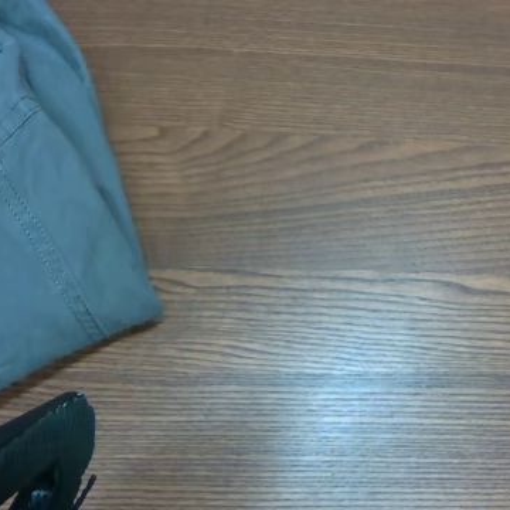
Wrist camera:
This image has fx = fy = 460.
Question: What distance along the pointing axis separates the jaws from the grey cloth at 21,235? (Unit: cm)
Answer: Roughly 16.0 centimeters

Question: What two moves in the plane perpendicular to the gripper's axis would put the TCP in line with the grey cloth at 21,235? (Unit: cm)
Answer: 16.1 centimeters left, 2.9 centimeters down

